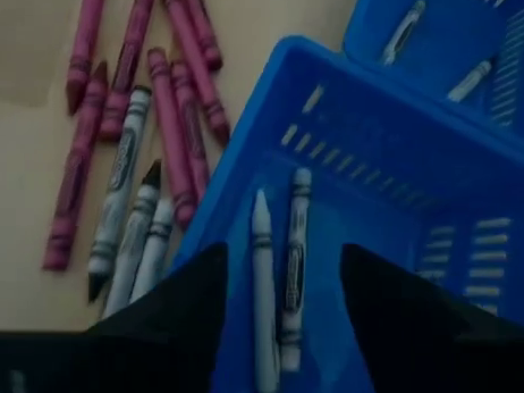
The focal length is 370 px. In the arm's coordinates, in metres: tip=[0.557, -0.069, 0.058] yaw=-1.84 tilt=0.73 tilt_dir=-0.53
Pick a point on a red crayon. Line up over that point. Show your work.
Red crayon: pixel (56, 260)
Going straight down, the gripper lands at: (257, 279)
Gap right in the image ≈ -0.076 m
Gap up in the image ≈ 0.006 m
Image right, in the arm's axes = (cos(yaw), sin(yaw)) = (cos(-1.84), sin(-1.84)) = (-0.266, -0.964)
Image up, in the arm's axes = (-sin(yaw), cos(yaw)) = (0.964, -0.266)
Move = gap right × image right + gap up × image up = -0.076 × (-0.266, -0.964) + 0.006 × (0.964, -0.266) = (0.026, 0.072) m
Goal = tip + move = (0.557, -0.069) + (0.026, 0.072) = (0.583, 0.003) m
Length of the move = √(0.026² + 0.072²) = 0.077 m
Lined up before the move (within 0.02 m)? 0.077 ≥ 0.02, so no
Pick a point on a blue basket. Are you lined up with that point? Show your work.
Blue basket: pixel (429, 194)
Going straight down, the gripper lands at: (257, 279)
Gap right in the image ≈ 0.076 m
Gap up in the image ≈ 0.037 m
Image right, in the arm's axes = (cos(yaw), sin(yaw)) = (cos(-1.84), sin(-1.84)) = (-0.266, -0.964)
Image up, in the arm's axes = (-sin(yaw), cos(yaw)) = (0.964, -0.266)
Move = gap right × image right + gap up × image up = 0.076 × (-0.266, -0.964) + 0.037 × (0.964, -0.266) = (0.015, -0.083) m
Goal = tip + move = (0.557, -0.069) + (0.015, -0.083) = (0.572, -0.152) m
Length of the move = √(0.015² + (-0.083)²) = 0.084 m
Lined up (within 0.02 m)? 0.084 ≥ 0.02, so no
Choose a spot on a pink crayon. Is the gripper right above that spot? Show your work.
Pink crayon: pixel (117, 103)
Going straight down, the gripper lands at: (257, 279)
Gap right in the image ≈ -0.061 m
Gap up in the image ≈ 0.072 m
Image right, in the arm's axes = (cos(yaw), sin(yaw)) = (cos(-1.84), sin(-1.84)) = (-0.266, -0.964)
Image up, in the arm's axes = (-sin(yaw), cos(yaw)) = (0.964, -0.266)
Move = gap right × image right + gap up × image up = -0.061 × (-0.266, -0.964) + 0.072 × (0.964, -0.266) = (0.086, 0.040) m
Goal = tip + move = (0.557, -0.069) + (0.086, 0.040) = (0.643, -0.029) m
Length of the move = √(0.086² + 0.040²) = 0.095 m
Lined up (within 0.02 m)? 0.095 ≥ 0.02, so no
